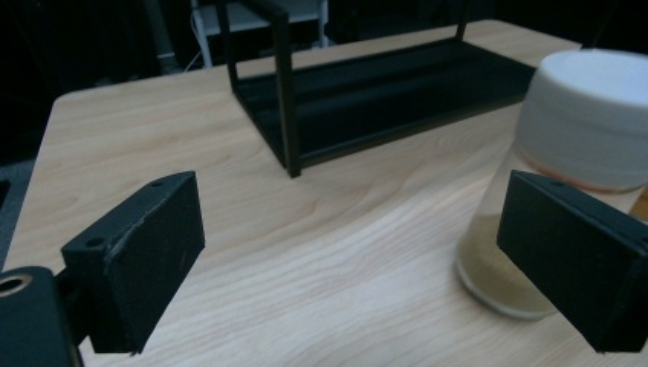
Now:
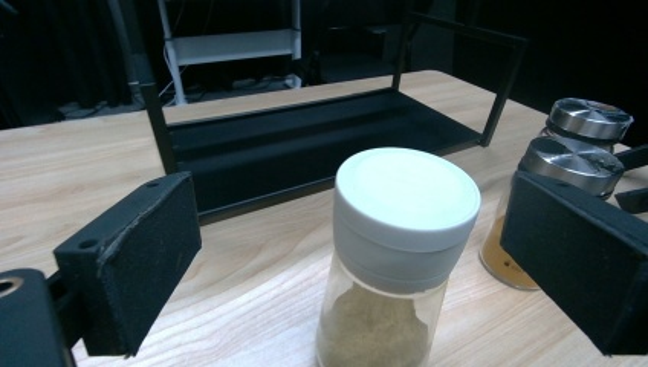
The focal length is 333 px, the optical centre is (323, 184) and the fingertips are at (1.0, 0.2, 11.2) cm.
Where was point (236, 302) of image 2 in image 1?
[360, 233]
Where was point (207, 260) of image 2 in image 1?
[319, 198]
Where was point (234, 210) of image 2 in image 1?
[335, 152]
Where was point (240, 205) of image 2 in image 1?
[341, 147]
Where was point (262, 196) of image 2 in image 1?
[358, 140]
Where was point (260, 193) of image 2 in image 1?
[356, 137]
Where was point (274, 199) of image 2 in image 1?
[369, 142]
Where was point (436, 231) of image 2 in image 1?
out of view
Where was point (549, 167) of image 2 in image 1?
out of view
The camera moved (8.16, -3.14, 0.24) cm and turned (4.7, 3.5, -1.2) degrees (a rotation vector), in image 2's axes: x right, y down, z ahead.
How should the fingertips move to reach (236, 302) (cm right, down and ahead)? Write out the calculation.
Match in image 1: (360, 233)
Lens distortion: small
Corrected for the turn = (360, 233) rotated by (-4.7, -3.5, 1.2) degrees = (339, 262)
Shift in x = 339 - 236 = 103 px
Pixels from centre = 339 - 323 = 16 px
Depth = (focal length · move right - pixels from centre · move ahead) / shift = (333 · 8.16 - 16 · 0.24) / 103 = (2717.28 - 3.84) / 103 = 2713.44 / 103 = 26.3 cm
Right of the camera = (x - centre x) · depth / focal length = (236 - 323) · 26.3 / 333 = -6.9 cm
Down from the camera = (y - centre y) · depth / focal length = (302 - 184) · 26.3 / 333 = 9.3 cm
From the fingertips = (right, down, depth) - fingertips = (-6.9, 9.3, 26.3) - (1.0, 0.2, 11.2) = (-7.9, 9.1, 15.1) cm
Between the fingers? no
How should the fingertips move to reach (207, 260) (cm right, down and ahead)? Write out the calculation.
Match in image 1: (319, 198)
Lens distortion: small
Corrected for the turn = (319, 198) rotated by (-4.7, -3.5, 1.2) degrees = (298, 225)
Shift in x = 298 - 207 = 91 px
Pixels from centre = 298 - 323 = -25 px
Depth = (focal length · move right - pixels from centre · move ahead) / shift = (333 · 8.16 - (-25) · 0.24) / 91 = (2717.28 - (-6)) / 91 = 2723.28 / 91 = 29.9 cm
Right of the camera ≈ -10.6 cm
Down from the camera ≈ 6.9 cm
From the fingertips = (right, down, depth) - fingertips = (-10.6, 6.9, 29.9) - (1.0, 0.2, 11.2) = (-11.6, 6.7, 18.7) cm
Between the fingers? no
